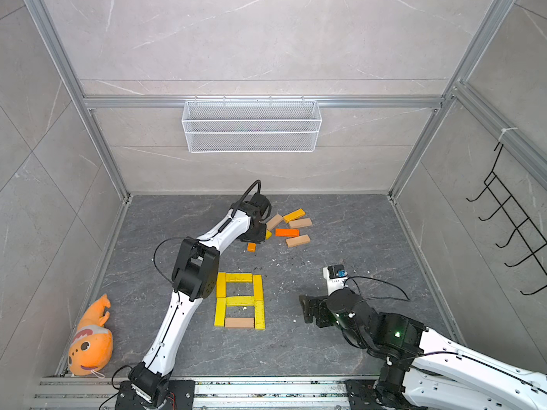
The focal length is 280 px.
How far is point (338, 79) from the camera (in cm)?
89.5
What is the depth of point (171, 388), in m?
0.758
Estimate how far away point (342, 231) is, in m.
1.106
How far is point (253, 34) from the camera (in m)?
0.791
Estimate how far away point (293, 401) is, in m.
0.747
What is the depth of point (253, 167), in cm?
116.5
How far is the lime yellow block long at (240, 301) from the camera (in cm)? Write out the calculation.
Actual size: about 9.4 cm
Opposite edges: (225, 301), (255, 301)
Apparent size = 255 - 225 = 30 px
Distance from the camera = focal length * actual size / apparent size = 280 * 9.4 / 30 = 87.7 cm
